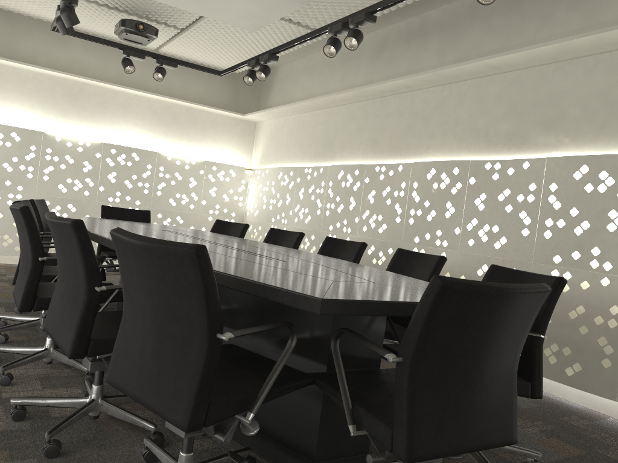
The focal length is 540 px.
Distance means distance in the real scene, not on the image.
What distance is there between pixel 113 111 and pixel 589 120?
4.84m

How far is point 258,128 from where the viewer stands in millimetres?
6886

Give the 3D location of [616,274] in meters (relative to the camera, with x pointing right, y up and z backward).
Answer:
(1.65, -0.23, -2.86)

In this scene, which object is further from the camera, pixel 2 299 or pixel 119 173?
pixel 119 173

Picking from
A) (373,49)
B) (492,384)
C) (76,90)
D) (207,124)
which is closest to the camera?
(492,384)

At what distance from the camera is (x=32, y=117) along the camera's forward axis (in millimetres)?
5588

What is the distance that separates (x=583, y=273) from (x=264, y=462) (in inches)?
84.9

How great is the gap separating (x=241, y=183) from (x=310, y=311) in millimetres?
5535

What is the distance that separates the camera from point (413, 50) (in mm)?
4504

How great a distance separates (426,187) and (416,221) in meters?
0.28

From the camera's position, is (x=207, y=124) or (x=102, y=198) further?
(x=207, y=124)

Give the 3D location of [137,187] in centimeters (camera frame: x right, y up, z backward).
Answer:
(-195, 50, -608)

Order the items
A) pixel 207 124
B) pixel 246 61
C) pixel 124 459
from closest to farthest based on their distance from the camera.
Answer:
pixel 124 459 < pixel 246 61 < pixel 207 124

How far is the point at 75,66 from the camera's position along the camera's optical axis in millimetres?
5763

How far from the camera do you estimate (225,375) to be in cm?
148

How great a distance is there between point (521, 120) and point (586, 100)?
17.5 inches

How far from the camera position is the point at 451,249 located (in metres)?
3.85

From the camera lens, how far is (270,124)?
6595 mm

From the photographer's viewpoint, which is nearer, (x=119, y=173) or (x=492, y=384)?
(x=492, y=384)

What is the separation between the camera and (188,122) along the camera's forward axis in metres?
6.47

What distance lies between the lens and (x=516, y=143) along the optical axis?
3.54 meters

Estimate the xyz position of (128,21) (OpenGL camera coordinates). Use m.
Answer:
(-1.55, 1.81, -4.60)

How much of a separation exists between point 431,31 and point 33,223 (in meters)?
3.40
